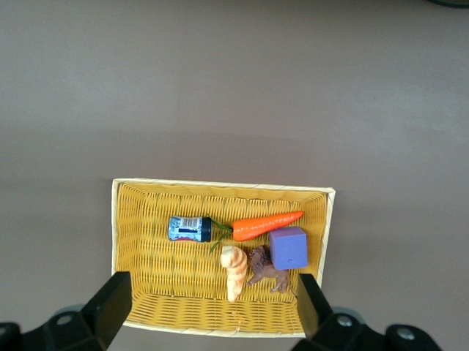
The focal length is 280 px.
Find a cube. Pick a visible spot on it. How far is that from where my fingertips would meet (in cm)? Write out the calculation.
Where the fingertips would meet: pixel (217, 279), depth ≈ 16.4 cm
Cube: pixel (289, 248), depth ≈ 51.3 cm
Forward = object depth − fingertip depth = 51.3 − 16.4 = 34.9 cm
Right of the fingertips ≈ 10.6 cm
Down from the fingertips ≈ 7.1 cm
Straight-line distance = √(forward² + right² + down²) = √(34.9² + 10.6² + 7.1²) = 37.2 cm
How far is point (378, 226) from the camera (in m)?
0.57
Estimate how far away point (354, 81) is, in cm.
53.5
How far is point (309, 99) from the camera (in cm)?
53.8
